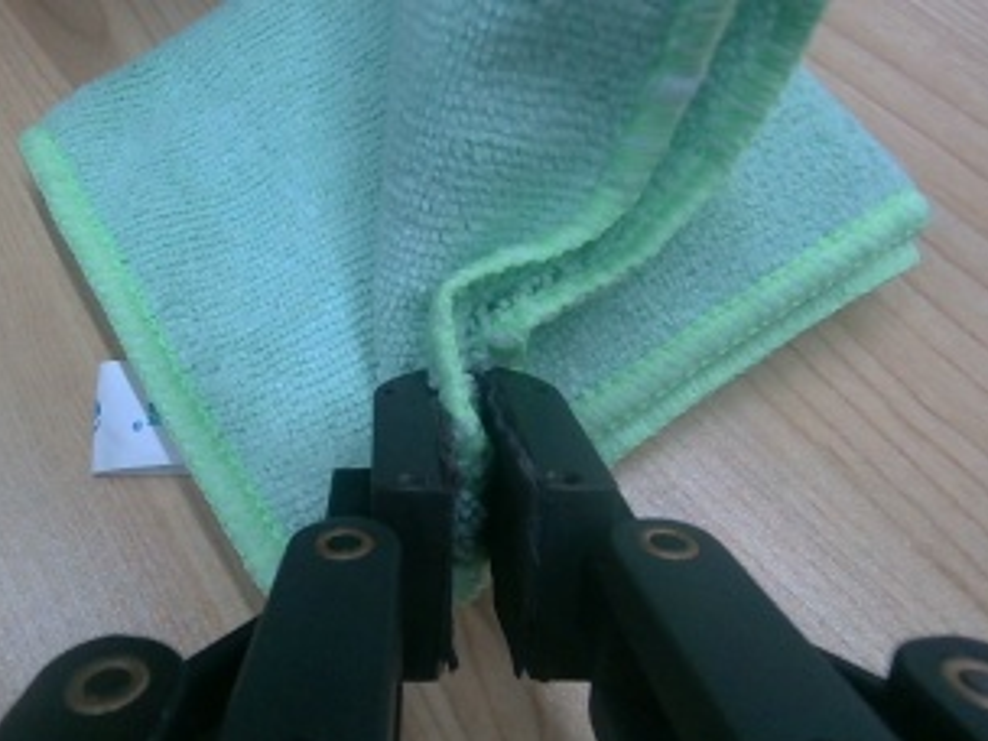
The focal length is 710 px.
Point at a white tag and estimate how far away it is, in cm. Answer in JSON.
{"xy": [134, 446], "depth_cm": 12.5}
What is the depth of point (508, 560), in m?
0.080
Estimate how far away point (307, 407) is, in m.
0.101
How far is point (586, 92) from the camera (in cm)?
8.8
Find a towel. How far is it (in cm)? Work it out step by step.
Location: (398, 186)
Edge pixels: (157, 402), (805, 43)
Size in the image = √((805 - 157)² + (402 - 43)²) = 741 px
Actual size ≈ 10.2 cm
Distance from the camera = focal length · actual size / size in the image = 710 · 10.2 / 741 = 9.8 cm
